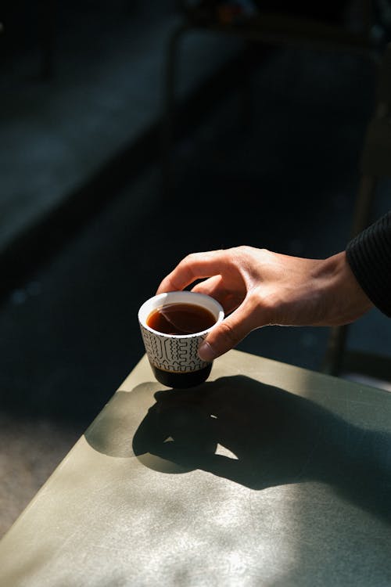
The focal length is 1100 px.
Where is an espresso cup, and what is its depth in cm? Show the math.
Location: (178, 336)
Opposite edges: (175, 387), (181, 291)
Size in pixels = sqrt((181 - 175)^2 + (387 - 291)^2) = 96 px
Physical size ≈ 7.8 cm
Distance = focal length * physical size / size in pixels = 1100 * 7.8 / 96 = 89.4 cm
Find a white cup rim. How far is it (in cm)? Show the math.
Location: (183, 300)
Opposite edges: (138, 311), (223, 308)
Size in pixels = sqrt((223 - 138)^2 + (311 - 308)^2) = 85 px
Physical size ≈ 7.1 cm
Distance = focal length * physical size / size in pixels = 1100 * 7.1 / 85 = 91.9 cm
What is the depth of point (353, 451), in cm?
85.3
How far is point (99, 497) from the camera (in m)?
0.809
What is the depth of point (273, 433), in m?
0.865
